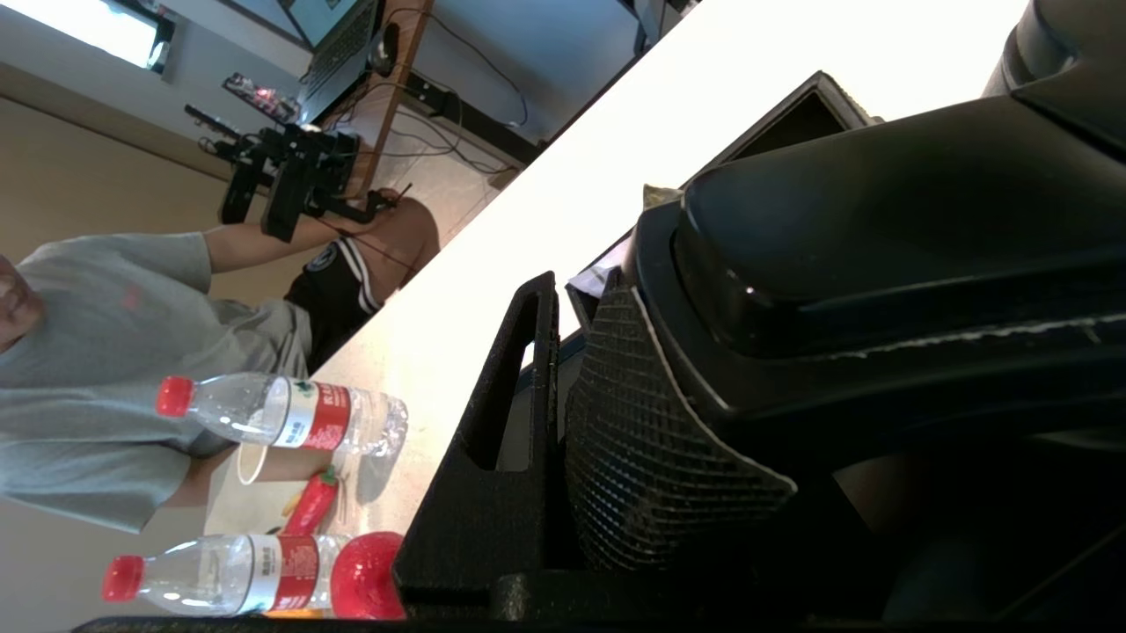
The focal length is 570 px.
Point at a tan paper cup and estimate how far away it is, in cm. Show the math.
Position in the image: (264, 462)
Endpoints: (235, 463), (322, 470)
Apparent span = √((322 − 235)² + (470 − 463)²) = 87 px
Actual span ≈ 9.9 cm
Depth = focal length × actual span ÷ apparent span = 570 × 9.9 ÷ 87 = 64.9 cm
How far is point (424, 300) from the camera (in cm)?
62.3
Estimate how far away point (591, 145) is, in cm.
47.0
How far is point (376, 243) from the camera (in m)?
1.34
